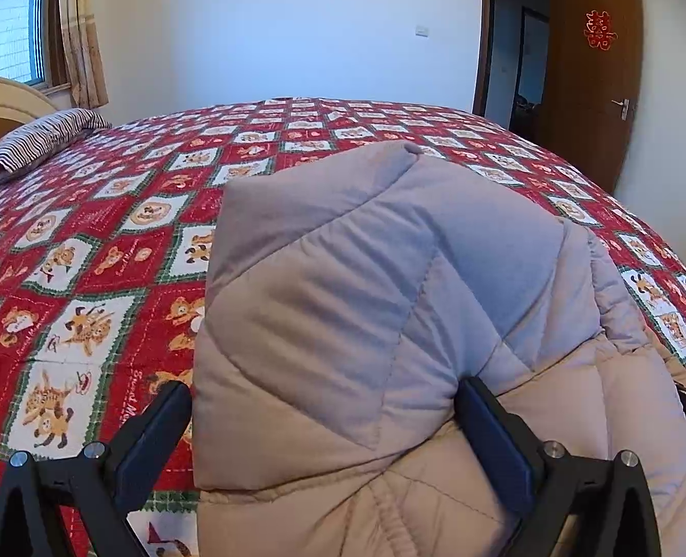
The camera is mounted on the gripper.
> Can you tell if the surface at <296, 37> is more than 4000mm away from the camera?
nope
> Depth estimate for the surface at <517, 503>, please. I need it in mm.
around 55mm
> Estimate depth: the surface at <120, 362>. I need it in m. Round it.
around 0.16m
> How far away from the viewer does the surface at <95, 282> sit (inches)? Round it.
around 9in
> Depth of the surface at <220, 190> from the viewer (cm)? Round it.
around 35cm
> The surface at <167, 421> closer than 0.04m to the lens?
nope
